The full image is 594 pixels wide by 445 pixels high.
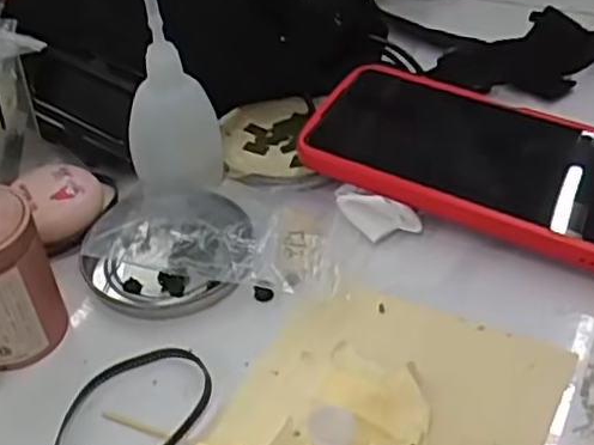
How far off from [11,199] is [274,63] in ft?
0.594

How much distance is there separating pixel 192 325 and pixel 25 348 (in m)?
0.069

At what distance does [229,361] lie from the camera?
0.318 meters

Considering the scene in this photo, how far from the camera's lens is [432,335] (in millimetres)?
324

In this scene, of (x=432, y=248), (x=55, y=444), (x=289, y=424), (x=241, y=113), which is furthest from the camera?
(x=241, y=113)

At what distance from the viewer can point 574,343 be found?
12.52 inches

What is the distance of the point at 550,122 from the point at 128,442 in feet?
0.820

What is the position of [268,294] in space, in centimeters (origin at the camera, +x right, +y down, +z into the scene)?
(-1.2, 3.1, 33.5)

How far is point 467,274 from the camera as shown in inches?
13.86

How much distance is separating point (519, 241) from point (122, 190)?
197 millimetres

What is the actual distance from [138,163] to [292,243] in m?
0.092

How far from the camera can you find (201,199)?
1.271 feet

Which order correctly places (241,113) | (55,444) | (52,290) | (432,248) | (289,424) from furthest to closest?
(241,113) > (432,248) > (52,290) > (55,444) > (289,424)

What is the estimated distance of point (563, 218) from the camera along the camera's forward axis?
0.351 meters

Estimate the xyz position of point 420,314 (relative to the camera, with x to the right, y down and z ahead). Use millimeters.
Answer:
(52, 39, 334)

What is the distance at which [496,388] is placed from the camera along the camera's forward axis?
0.302m

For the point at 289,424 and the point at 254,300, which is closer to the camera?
the point at 289,424

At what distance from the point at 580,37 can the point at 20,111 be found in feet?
1.060

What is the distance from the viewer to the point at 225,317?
0.335m

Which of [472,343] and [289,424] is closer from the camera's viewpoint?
[289,424]

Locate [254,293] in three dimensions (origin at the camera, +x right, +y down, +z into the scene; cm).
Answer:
(-1.9, 3.1, 33.9)

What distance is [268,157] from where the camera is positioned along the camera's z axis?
42.2 centimetres

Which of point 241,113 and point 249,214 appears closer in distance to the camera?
point 249,214
